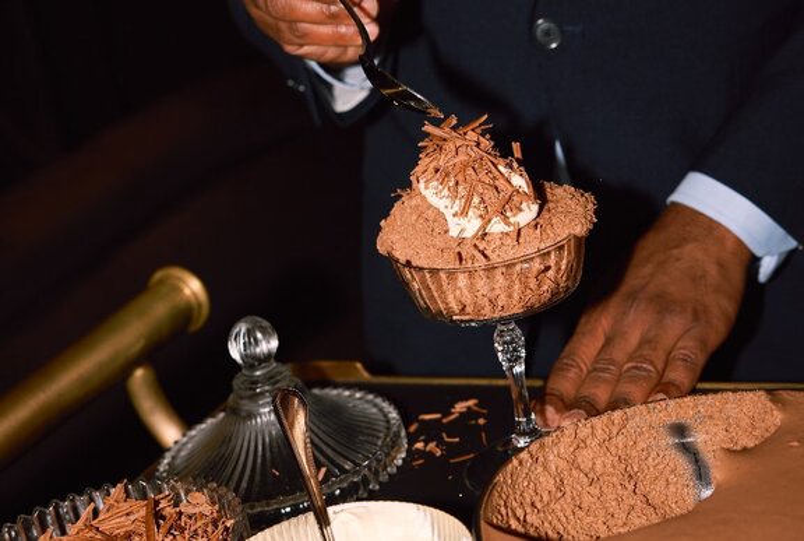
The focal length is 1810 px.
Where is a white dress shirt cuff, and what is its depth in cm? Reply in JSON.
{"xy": [737, 218], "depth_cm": 115.1}
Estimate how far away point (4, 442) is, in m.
0.98
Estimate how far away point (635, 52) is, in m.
1.20
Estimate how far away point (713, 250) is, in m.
1.13
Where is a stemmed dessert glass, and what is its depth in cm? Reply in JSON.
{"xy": [500, 311], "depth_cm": 94.3}
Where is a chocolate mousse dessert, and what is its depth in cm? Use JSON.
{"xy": [483, 231], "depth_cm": 93.1}
